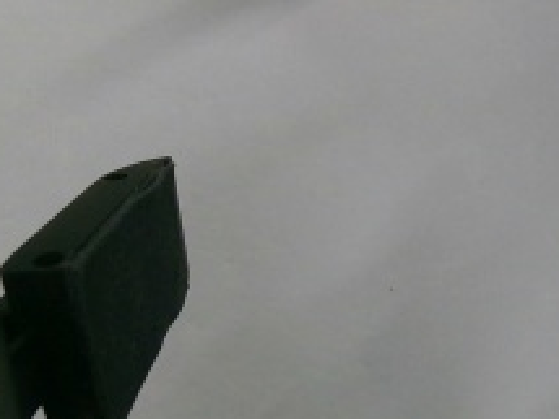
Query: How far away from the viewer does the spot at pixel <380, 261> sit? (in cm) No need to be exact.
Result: 18
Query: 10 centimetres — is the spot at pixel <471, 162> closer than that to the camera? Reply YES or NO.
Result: NO.
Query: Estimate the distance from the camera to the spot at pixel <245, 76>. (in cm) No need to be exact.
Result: 22
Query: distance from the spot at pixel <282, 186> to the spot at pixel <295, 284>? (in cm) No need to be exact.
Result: 4
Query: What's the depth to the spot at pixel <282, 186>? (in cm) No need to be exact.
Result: 19
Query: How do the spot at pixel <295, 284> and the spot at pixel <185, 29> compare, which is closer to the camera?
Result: spot at pixel <295, 284>
